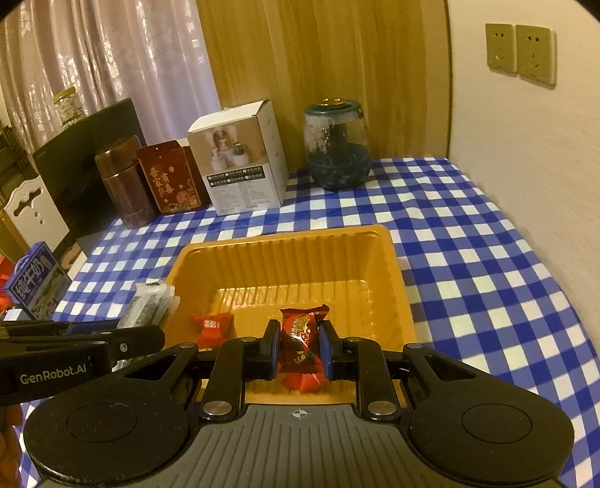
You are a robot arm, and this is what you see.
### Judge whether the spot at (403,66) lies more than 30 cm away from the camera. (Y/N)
Y

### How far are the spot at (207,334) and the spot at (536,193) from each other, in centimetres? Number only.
49.8

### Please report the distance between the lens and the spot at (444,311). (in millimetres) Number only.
293

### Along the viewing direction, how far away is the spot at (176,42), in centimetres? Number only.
97.9

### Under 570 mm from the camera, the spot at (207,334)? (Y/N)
Y

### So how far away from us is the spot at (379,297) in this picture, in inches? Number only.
11.6

